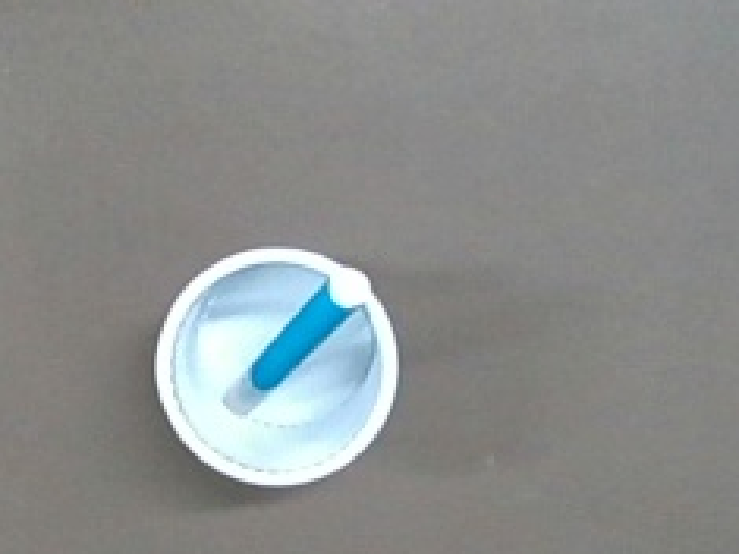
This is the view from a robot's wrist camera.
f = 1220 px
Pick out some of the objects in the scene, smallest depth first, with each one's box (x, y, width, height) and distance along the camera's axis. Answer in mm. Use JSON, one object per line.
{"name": "blue marker", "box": [223, 268, 148, 148], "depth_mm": 434}
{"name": "white plastic device", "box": [154, 246, 245, 242], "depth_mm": 539}

